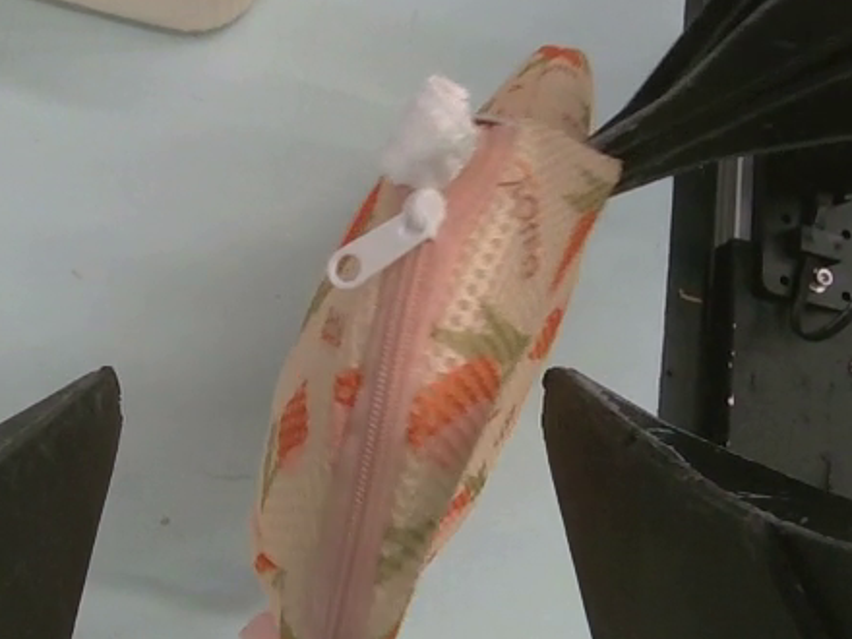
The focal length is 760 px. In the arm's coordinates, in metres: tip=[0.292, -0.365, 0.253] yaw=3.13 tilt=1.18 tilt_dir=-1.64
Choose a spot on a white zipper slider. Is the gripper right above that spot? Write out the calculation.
White zipper slider: pixel (355, 264)
Spot straight below the gripper: (328, 380)
Offset right in the image ≈ 0.005 m
Offset up in the image ≈ 0.021 m
Image right, in the arm's axes = (cos(yaw), sin(yaw)) = (cos(3.13), sin(3.13)) = (-1.000, 0.012)
Image up, in the arm's axes = (-sin(yaw), cos(yaw)) = (-0.012, -1.000)
Move = offset right × image right + offset up × image up = 0.005 × (-1.000, 0.012) + 0.021 × (-0.012, -1.000) = (-0.005, -0.021) m
Target = tip + move = (0.292, -0.365) + (-0.005, -0.021) = (0.287, -0.386) m
Distance to move = √((-0.005)² + (-0.021)²) = 0.022 m
Lined up (within 0.02 m)? 0.022 ≥ 0.02, so no
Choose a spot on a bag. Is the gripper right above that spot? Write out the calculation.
Bag: pixel (436, 312)
Spot straight below the gripper: (328, 380)
Offset right in the image ≈ 0.018 m
Offset up in the image ≈ 0.008 m
Image right, in the arm's axes = (cos(yaw), sin(yaw)) = (cos(3.13), sin(3.13)) = (-1.000, 0.012)
Image up, in the arm's axes = (-sin(yaw), cos(yaw)) = (-0.012, -1.000)
Move = offset right × image right + offset up × image up = 0.018 × (-1.000, 0.012) + 0.008 × (-0.012, -1.000) = (-0.018, -0.008) m
Target = tip + move = (0.292, -0.365) + (-0.018, -0.008) = (0.274, -0.373) m
Distance to move = √((-0.018)² + (-0.008)²) = 0.01970 m
Lined up (within 0.02 m)? 0.01970 < 0.02, so yes
